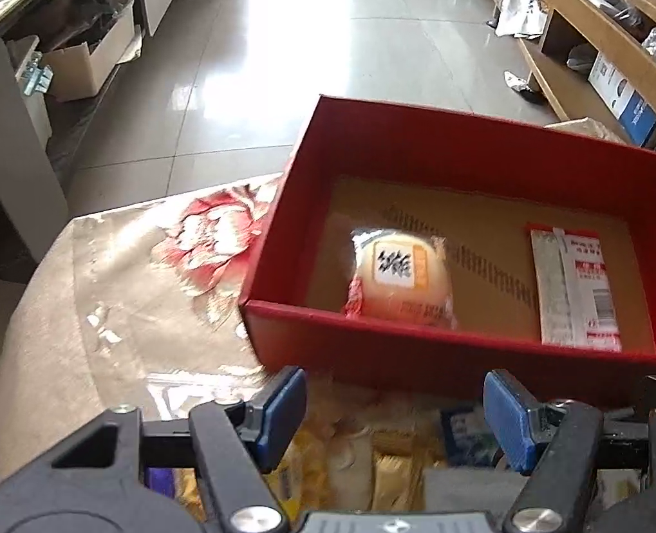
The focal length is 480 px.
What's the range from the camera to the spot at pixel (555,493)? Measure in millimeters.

62

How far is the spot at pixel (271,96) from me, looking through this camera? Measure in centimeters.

92.9

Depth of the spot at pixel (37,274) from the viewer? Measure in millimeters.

315

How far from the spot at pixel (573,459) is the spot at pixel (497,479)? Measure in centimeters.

15.8

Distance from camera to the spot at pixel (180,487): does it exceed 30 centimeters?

No.

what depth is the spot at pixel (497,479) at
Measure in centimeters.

20.8

